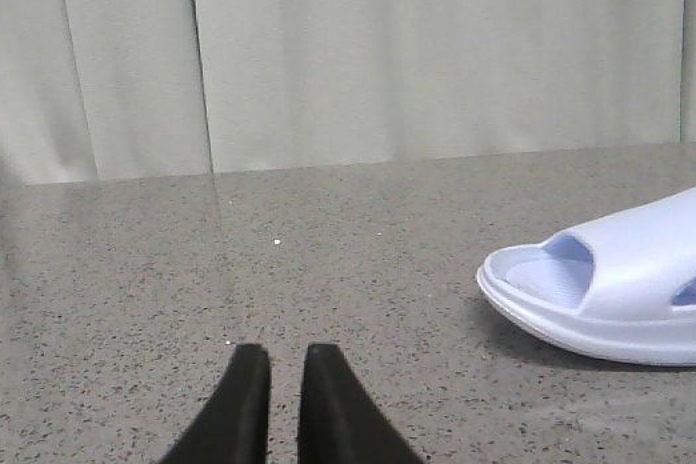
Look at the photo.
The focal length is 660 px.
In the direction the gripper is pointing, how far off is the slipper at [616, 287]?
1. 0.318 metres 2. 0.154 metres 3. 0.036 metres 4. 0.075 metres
2
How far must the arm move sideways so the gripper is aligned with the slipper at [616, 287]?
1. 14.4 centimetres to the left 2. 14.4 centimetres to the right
2
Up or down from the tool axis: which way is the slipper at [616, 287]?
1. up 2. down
2
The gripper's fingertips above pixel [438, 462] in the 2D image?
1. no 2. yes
2
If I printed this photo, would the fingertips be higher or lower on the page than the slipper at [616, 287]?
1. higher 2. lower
2
